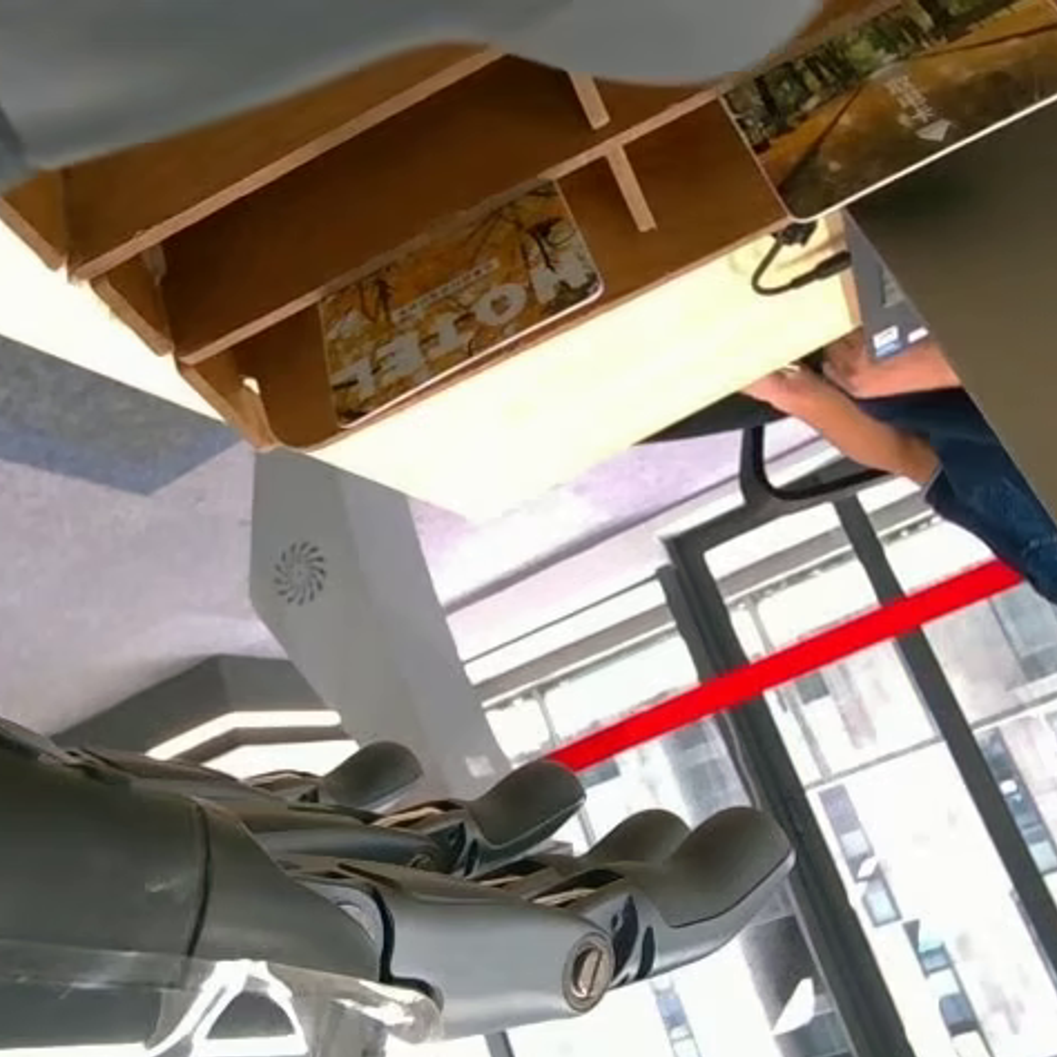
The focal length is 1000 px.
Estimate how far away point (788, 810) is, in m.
3.483
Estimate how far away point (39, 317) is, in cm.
37.6
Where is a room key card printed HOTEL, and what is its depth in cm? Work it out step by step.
Pixel: (496, 277)
Edges: (326, 365), (581, 232)
Span in the image = sqrt((581 - 326)^2 + (365 - 232)^2) = 288 px
Actual span ≈ 5.5 cm
Depth = focal length * actual span / span in the image = 1000 * 5.5 / 288 = 19.1 cm
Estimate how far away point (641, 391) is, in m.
0.645
